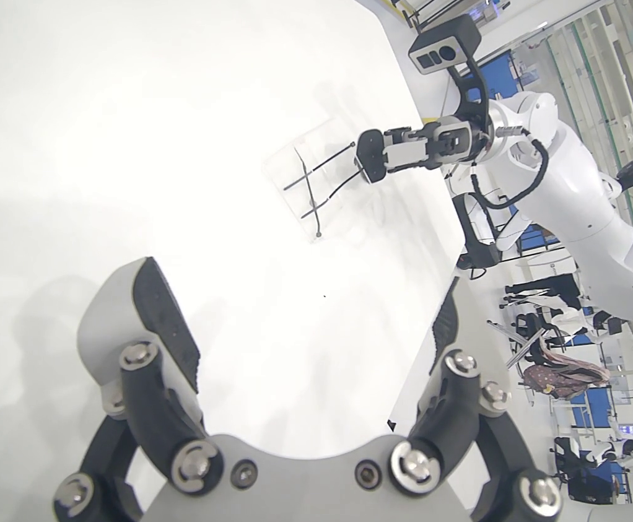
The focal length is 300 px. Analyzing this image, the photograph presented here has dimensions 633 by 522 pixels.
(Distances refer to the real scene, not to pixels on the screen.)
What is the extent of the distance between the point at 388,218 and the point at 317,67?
0.747 ft

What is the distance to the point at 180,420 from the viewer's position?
2.71 inches

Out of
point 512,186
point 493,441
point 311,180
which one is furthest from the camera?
point 512,186

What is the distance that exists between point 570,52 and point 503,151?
5.45m

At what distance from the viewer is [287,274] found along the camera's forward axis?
24.9 cm

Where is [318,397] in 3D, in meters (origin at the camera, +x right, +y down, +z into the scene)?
(0.002, 0.111, 0.238)

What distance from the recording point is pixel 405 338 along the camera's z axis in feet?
1.27

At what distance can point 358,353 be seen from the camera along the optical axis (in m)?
0.30

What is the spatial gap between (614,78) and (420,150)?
557.9 cm

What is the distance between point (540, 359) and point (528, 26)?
152.50 inches

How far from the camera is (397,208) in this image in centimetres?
47.5

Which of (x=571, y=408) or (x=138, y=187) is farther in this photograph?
(x=571, y=408)

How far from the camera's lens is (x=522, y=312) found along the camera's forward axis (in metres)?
3.31

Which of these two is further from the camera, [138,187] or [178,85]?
[178,85]

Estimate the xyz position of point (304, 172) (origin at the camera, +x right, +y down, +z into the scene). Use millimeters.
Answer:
(-12, -92, 310)

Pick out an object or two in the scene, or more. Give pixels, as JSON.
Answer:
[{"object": "clear sheet", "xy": [284, 171]}]

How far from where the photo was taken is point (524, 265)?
400.2 centimetres

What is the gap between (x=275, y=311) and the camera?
228mm
